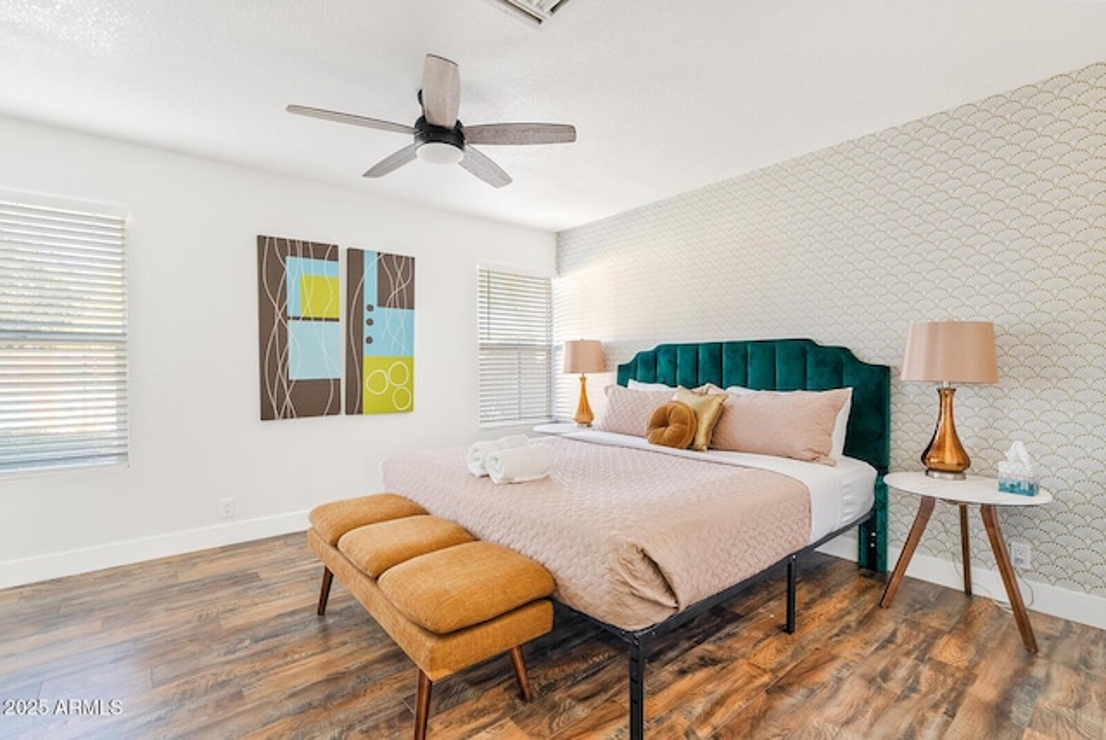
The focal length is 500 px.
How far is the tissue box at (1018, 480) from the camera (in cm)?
226.4
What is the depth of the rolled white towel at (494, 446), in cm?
244.3
